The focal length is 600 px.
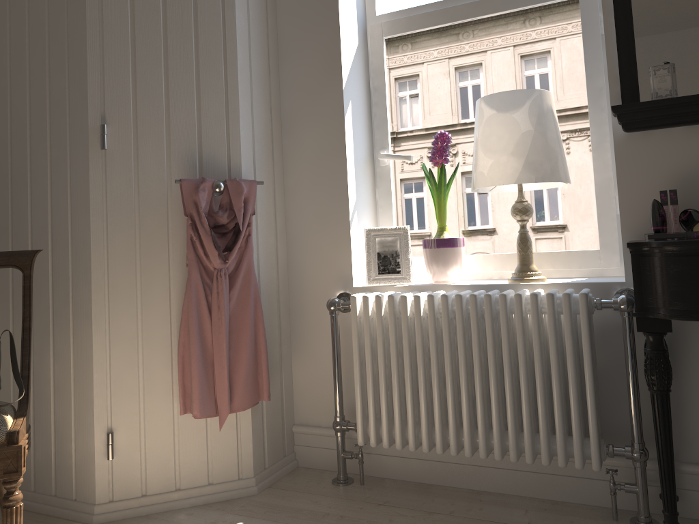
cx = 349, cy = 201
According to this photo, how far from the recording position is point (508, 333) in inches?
74.1

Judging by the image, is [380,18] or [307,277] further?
[380,18]

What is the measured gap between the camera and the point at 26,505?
2.08 meters

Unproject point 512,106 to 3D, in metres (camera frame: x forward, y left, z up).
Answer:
(2.02, -0.55, 0.32)

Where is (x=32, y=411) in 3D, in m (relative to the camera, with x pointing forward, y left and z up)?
(2.12, 1.12, -0.74)

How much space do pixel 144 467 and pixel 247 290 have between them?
0.67 m

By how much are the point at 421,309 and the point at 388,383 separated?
300 millimetres

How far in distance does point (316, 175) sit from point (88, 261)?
887 mm

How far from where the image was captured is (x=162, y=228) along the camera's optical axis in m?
2.10

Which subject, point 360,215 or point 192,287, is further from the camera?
point 360,215

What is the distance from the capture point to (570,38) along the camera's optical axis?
2236 millimetres

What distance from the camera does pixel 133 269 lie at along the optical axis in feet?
6.75

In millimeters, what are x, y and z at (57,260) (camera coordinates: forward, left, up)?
(2089, 1012, -207)

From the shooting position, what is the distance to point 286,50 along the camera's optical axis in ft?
8.15

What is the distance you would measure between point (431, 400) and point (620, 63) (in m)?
1.27

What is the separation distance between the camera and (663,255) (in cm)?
150

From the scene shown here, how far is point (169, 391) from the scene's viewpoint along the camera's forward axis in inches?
81.2

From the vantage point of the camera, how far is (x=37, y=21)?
2192mm

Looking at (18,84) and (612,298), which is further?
(18,84)

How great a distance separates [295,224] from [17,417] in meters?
1.17

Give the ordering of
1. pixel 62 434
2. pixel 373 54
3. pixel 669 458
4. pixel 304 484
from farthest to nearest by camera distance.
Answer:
pixel 373 54 → pixel 304 484 → pixel 62 434 → pixel 669 458

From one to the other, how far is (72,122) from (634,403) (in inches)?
79.4

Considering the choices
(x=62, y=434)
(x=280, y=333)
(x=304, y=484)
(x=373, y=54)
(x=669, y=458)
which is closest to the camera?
(x=669, y=458)
